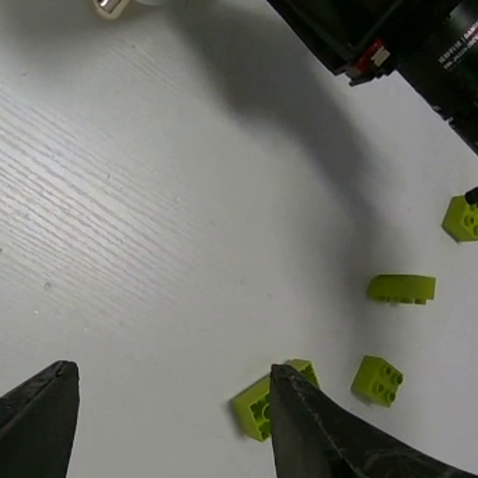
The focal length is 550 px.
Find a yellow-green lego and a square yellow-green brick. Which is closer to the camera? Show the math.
Yellow-green lego: at (377, 379), depth ≈ 45.2 cm
Square yellow-green brick: at (250, 405), depth ≈ 38.9 cm
Compare the depths: 38.9 < 45.2
Closer to the camera: square yellow-green brick
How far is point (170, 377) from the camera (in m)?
0.377
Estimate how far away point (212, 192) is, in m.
0.385
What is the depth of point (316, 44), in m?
0.348
